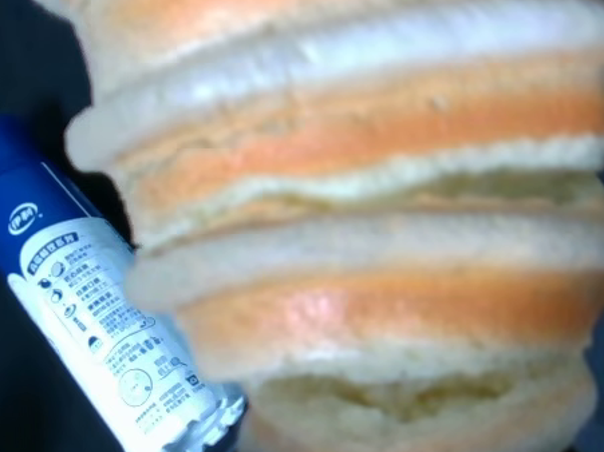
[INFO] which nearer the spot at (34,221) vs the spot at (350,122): spot at (350,122)
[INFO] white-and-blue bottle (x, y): (94,306)
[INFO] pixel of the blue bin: not in view
